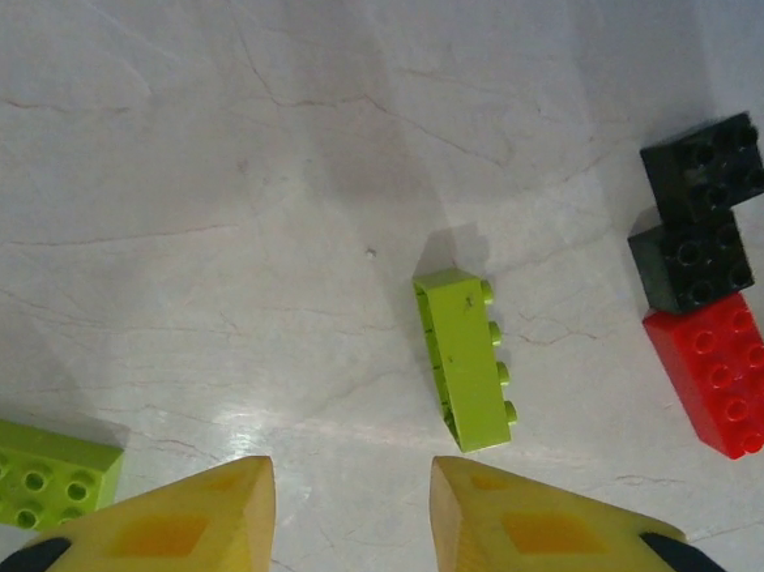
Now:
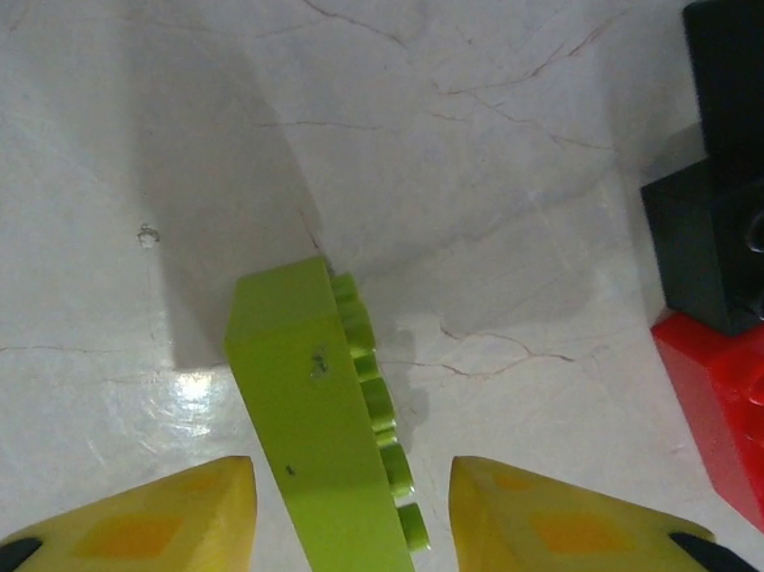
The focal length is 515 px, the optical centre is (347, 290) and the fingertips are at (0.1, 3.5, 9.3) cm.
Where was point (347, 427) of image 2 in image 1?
[480, 339]
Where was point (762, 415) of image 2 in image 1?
[705, 362]
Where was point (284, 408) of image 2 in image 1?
[450, 325]
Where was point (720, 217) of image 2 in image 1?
[664, 249]
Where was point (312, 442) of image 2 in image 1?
[462, 345]
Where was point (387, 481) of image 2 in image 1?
[497, 377]
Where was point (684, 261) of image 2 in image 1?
[653, 276]
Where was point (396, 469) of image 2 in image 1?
[501, 372]
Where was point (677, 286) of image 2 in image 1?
[651, 291]
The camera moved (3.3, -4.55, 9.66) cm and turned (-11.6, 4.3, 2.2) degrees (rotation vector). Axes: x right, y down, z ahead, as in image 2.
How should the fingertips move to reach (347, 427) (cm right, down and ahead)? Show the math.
Match in image 1: (480, 339)
Lens distortion: small
Corrected for the turn = (480, 339) rotated by (11.6, -4.3, -2.2) degrees = (439, 230)
Parallax in y = 230 - 427 = -197 px
Pixels from centre = 230 - 290 = -60 px
Depth = (focal length * move down - pixels from centre * move ahead) / parallax = (515 * (-4.55) - (-60) * 9.66) / (-197) = (-2343.25 - (-579.6)) / (-197) = -1763.65 / (-197) = 9.0 cm
Right of the camera = (x - centre x) * depth / focal length = (347 - 347) * 9.0 / 515 = 0.0 cm
Down from the camera = (y - centre y) * depth / focal length = (427 - 290) * 9.0 / 515 = 2.4 cm
Offset = (right, down, depth) - fingertips = (0.0, 2.4, 9.0) - (0.1, 3.5, 9.3) = (-0.1, -1.1, -0.3) cm
Between the fingers? maybe
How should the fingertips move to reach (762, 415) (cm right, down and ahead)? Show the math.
Match in image 1: (705, 362)
Lens distortion: small
Corrected for the turn = (705, 362) rotated by (11.6, -4.3, -2.2) degrees = (649, 244)
Parallax in y = 244 - 415 = -171 px
Pixels from centre = 244 - 290 = -46 px
Depth = (focal length * move down - pixels from centre * move ahead) / parallax = (515 * (-4.55) - (-46) * 9.66) / (-171) = (-2343.25 - (-444.36)) / (-171) = -1898.89 / (-171) = 11.1 cm
Right of the camera ≈ 9.1 cm
Down from the camera ≈ 2.7 cm
Offset = (right, down, depth) - fingertips = (9.1, 2.7, 11.1) - (0.1, 3.5, 9.3) = (9.0, -0.8, 1.8) cm
Between the fingers? no
